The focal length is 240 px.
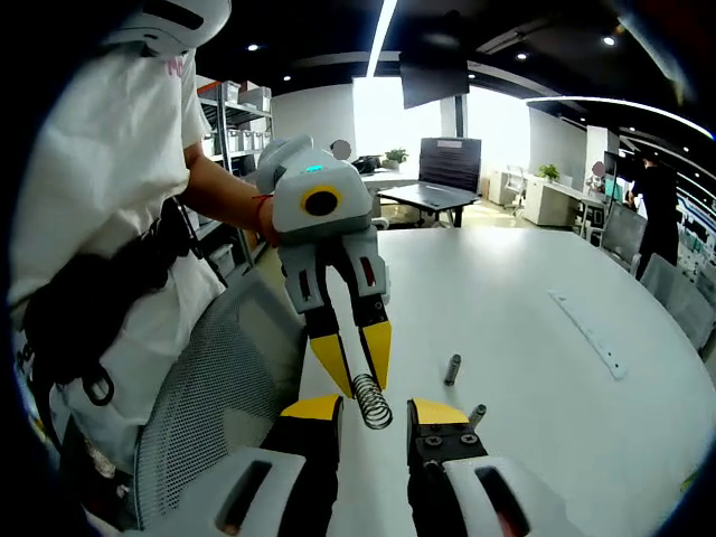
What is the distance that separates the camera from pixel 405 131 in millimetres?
3516

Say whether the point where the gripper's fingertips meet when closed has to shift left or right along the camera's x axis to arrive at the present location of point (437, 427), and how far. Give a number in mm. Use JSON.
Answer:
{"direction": "right", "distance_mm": 21}

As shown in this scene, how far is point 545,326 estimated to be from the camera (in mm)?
388

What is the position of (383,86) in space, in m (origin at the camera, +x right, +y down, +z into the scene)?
(0.239, -3.463, 3.042)

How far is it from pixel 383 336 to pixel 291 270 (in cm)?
8.7

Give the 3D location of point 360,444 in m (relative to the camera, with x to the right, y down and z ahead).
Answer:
(-0.011, 0.199, 0.249)

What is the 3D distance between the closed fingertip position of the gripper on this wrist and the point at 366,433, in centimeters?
18.7

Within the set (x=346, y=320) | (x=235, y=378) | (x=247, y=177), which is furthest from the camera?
(x=247, y=177)

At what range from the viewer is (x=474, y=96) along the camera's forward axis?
10.209ft

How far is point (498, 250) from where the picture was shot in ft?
2.229

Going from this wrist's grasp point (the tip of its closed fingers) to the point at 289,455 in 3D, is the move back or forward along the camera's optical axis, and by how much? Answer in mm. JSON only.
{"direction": "back", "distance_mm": 67}

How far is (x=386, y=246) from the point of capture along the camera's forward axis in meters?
0.724

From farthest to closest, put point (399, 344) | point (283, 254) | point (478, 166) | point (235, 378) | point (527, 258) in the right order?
point (478, 166)
point (527, 258)
point (399, 344)
point (235, 378)
point (283, 254)

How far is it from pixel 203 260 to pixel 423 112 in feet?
14.701

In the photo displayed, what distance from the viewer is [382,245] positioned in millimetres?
731

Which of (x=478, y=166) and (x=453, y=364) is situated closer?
(x=453, y=364)

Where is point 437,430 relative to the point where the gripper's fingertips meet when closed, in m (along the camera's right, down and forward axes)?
(0.021, -0.008, -0.052)

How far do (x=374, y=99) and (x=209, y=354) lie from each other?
14.560ft

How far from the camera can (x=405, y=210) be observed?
11.126 feet

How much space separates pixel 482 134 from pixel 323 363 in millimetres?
4997

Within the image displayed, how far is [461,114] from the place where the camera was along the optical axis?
29.92 inches

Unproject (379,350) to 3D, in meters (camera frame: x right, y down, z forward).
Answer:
(0.007, 0.044, 0.158)

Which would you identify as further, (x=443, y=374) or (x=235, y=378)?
(x=443, y=374)

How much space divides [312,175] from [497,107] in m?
5.223

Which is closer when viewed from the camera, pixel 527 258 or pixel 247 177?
pixel 527 258

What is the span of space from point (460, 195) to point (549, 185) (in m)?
3.370

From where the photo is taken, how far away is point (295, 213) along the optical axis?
156 mm
